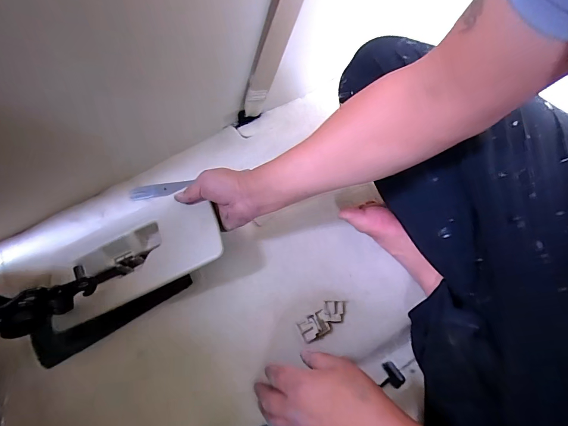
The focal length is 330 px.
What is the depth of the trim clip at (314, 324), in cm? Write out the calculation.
Opposite edges: (302, 338), (330, 324)
True size: about 4.3 cm
Size in the image = sqrt((330 - 302)^2 + (338 - 324)^2) = 31 px
Distance = focal length * true size / size in the image = 330 * 4.3 / 31 = 45.8 cm
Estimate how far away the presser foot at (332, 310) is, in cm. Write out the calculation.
Opposite edges: (333, 300), (333, 323)
True size: about 3.2 cm
Size in the image = 323 - 300 = 23 px
Distance = focal length * true size / size in the image = 330 * 3.2 / 23 = 45.9 cm
